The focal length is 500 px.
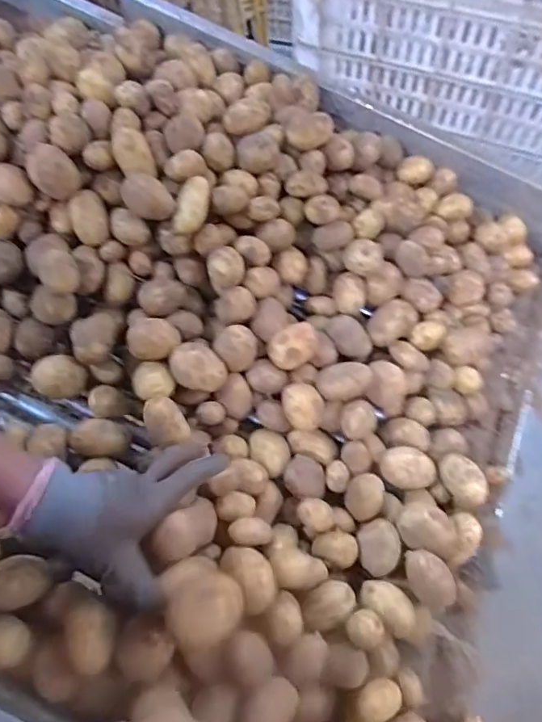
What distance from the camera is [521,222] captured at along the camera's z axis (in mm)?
678

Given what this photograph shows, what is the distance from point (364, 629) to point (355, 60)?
2.244ft

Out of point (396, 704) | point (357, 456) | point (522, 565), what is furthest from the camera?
point (522, 565)

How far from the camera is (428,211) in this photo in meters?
0.683

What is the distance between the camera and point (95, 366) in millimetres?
554

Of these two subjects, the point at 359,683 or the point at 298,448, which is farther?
the point at 298,448

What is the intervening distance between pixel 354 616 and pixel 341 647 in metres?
0.028

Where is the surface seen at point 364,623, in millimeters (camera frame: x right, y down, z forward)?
(81, 226, 433)

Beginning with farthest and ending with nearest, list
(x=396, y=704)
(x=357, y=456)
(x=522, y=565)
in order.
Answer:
(x=522, y=565), (x=357, y=456), (x=396, y=704)

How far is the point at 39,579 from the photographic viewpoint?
432 millimetres

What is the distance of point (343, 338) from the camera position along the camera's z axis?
578mm

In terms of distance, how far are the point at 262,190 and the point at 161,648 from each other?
48.1 centimetres

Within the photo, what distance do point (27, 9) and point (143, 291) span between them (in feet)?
1.796

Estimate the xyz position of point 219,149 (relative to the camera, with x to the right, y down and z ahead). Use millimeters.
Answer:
(-59, -243, 564)

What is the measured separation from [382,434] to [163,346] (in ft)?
0.870

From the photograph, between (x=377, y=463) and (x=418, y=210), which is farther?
(x=418, y=210)

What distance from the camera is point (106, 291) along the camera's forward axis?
57.4cm

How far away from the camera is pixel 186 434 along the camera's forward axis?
0.498m

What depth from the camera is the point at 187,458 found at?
1.520ft

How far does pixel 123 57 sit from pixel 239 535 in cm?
58.0

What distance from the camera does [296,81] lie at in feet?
2.147

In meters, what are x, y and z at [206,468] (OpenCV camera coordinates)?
(-0.057, 0.096, 0.449)

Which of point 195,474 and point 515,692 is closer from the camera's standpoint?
point 195,474
